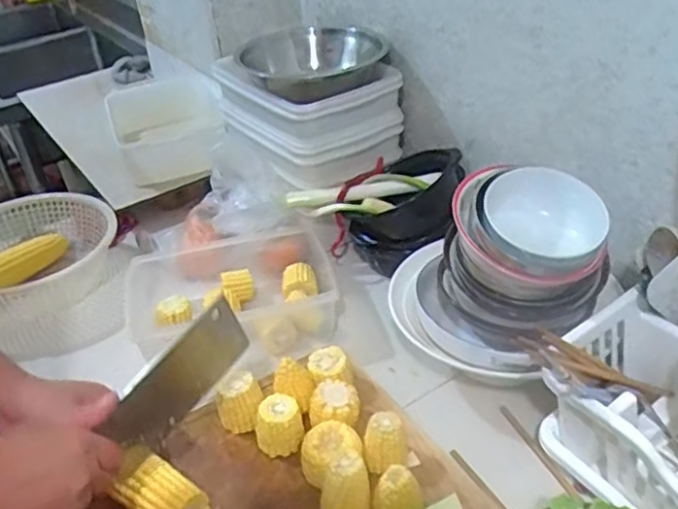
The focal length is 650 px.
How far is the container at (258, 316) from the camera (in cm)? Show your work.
Opposite edges: (125, 301), (339, 301)
Real size ≈ 32.5 cm
Size in the image = 339 − 125 = 214 px
Distance = focal length × real size ÷ size in the image = 650 × 32.5 ÷ 214 = 98.7 cm
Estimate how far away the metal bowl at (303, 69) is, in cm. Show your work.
Opposite edges: (248, 74), (388, 44)
Real size ≈ 23.2 cm
Size in the image = √((388 − 248)² + (74 − 44)²) = 143 px
Distance = focal length × real size ÷ size in the image = 650 × 23.2 ÷ 143 = 105.5 cm
